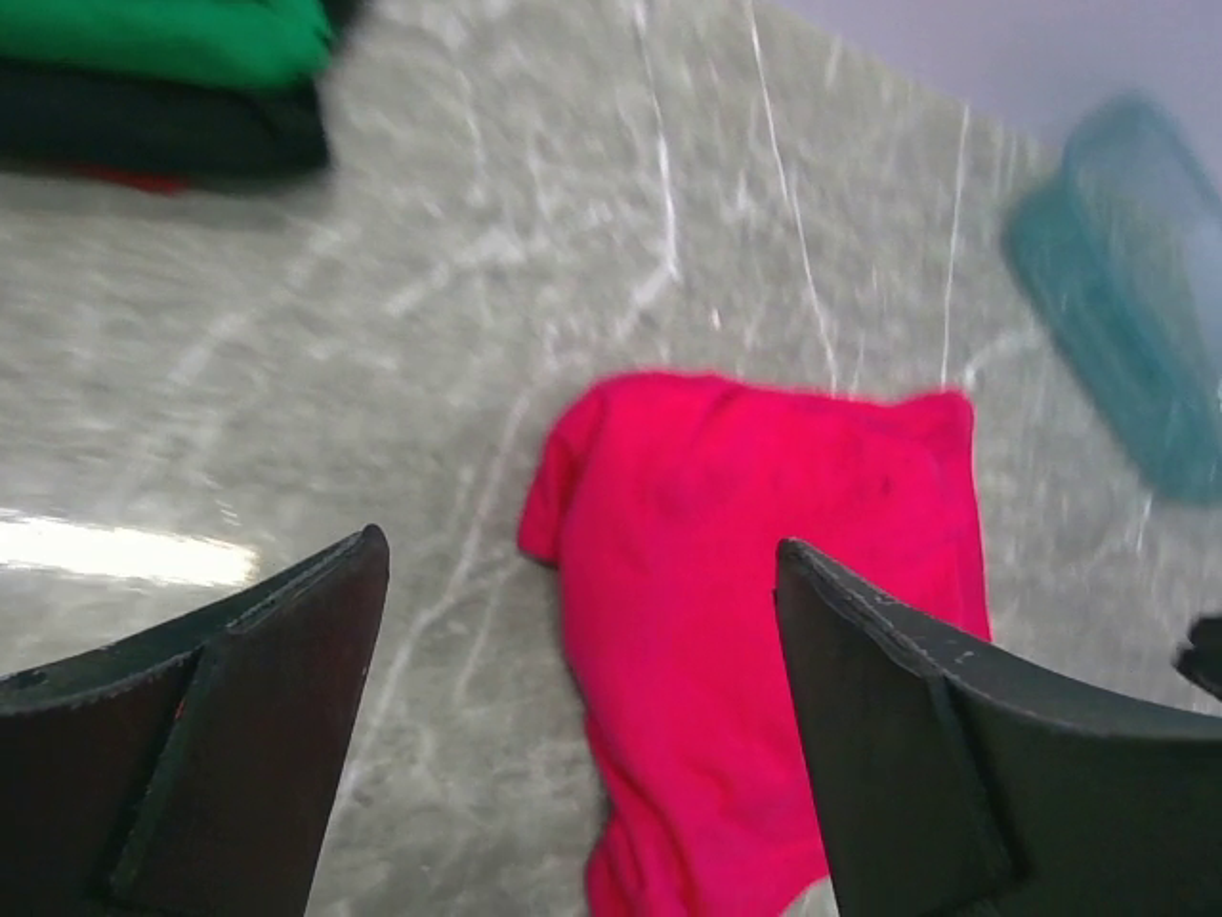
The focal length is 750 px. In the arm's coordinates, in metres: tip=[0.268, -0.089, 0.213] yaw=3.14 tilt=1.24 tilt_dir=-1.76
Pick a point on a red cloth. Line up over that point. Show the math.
Red cloth: pixel (669, 491)
Where the gripper would land: (374, 633)
Offset right in the picture ≈ 0.123 m
Offset up in the picture ≈ 0.069 m
Picture right, in the arm's axes = (cos(yaw), sin(yaw)) = (cos(3.14), sin(3.14)) = (-1.000, 0.002)
Picture up, in the arm's axes = (-sin(yaw), cos(yaw)) = (-0.002, -1.000)
Move = offset right * picture right + offset up * picture up = 0.123 * (-1.000, 0.002) + 0.069 * (-0.002, -1.000) = (-0.123, -0.069) m
New position = tip + move = (0.268, -0.089) + (-0.123, -0.069) = (0.145, -0.158) m
Length of the move = sqrt((-0.123)^2 + (-0.069)^2) = 0.141 m
Lined up before moving (within 0.02 m)? 0.141 >= 0.02, so no
